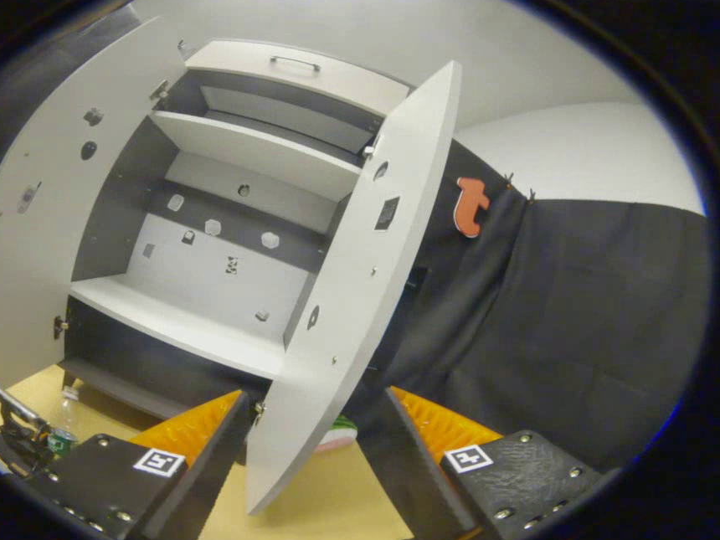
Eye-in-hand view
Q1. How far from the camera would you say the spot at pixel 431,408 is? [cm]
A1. 11.5

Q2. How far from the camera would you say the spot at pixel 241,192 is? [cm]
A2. 59.1

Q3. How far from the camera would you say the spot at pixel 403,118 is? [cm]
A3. 34.1

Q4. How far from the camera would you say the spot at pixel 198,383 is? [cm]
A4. 45.0

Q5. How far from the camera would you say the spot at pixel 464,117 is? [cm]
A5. 168.7

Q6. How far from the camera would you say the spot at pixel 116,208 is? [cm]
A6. 37.7

